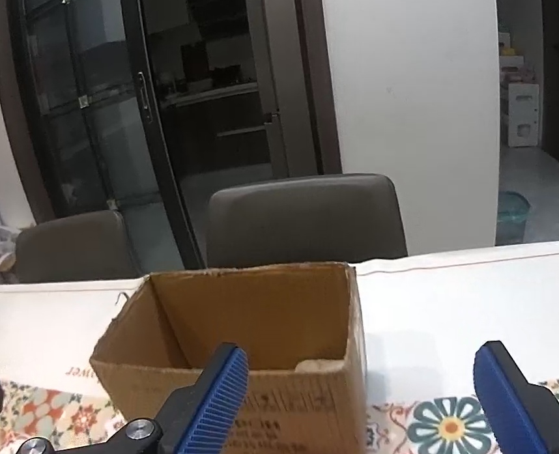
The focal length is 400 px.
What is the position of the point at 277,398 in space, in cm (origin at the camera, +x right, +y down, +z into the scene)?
(-0.5, 12.3, 27.2)

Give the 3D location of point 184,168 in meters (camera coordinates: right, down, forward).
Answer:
(-0.887, -0.532, 3.603)

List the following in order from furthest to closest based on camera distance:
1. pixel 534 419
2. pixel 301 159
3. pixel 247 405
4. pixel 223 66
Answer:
pixel 223 66, pixel 301 159, pixel 247 405, pixel 534 419

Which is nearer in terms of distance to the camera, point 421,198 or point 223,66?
point 421,198

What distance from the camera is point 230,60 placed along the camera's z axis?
3378 mm

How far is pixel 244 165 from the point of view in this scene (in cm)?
349.0

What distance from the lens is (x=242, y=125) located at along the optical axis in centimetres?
336.3

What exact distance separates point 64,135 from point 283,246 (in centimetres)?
149.3

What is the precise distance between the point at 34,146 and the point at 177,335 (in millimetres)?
1755

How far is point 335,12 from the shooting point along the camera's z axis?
1174 mm

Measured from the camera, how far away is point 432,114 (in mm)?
1265

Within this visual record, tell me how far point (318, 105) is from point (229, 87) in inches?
84.61

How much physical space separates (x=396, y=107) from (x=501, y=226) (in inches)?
30.82

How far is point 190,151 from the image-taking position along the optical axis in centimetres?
354.0

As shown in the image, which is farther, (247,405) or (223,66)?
(223,66)

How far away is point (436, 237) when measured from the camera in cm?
147.1

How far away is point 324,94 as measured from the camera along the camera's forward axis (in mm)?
1309

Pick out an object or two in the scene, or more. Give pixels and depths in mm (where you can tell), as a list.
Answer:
- open brown cardboard box (249, 346)
- patterned tablecloth (451, 431): 329 mm
